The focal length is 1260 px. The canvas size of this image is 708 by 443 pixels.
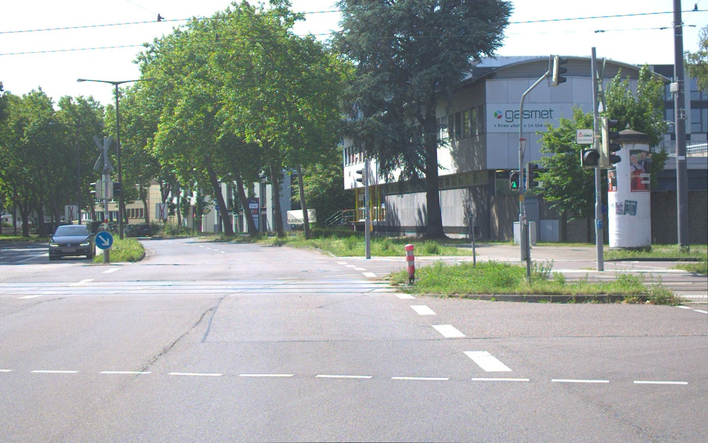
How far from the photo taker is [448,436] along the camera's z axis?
28.1 feet

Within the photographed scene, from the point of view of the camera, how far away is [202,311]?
18880 mm

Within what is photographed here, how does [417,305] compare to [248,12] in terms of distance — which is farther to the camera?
[248,12]

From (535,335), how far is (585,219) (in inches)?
1819

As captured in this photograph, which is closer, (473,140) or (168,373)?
(168,373)

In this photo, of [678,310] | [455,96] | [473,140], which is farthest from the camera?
[473,140]

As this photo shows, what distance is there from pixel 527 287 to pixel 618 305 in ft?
6.34

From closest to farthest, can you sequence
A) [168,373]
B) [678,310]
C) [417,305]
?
[168,373]
[678,310]
[417,305]

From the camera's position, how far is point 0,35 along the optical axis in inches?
2503

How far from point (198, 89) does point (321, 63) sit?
41.2 feet

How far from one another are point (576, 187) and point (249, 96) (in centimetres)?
1793

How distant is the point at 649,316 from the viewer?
17.1m

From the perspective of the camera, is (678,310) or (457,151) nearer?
(678,310)

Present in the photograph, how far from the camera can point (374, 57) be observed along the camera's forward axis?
66.8 metres

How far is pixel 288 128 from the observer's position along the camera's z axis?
64212mm

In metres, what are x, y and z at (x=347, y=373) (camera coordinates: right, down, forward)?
(-0.04, 1.46, 11.86)

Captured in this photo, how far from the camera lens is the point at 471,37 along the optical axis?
64.5m

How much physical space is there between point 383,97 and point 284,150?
864cm

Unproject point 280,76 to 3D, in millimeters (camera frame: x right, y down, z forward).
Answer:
(-3492, -6865, 62373)

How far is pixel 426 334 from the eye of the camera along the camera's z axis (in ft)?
50.4

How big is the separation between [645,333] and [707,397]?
16.1ft

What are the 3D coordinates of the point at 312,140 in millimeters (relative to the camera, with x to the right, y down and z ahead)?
(-1930, -3747, 62169)

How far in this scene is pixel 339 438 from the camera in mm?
8435
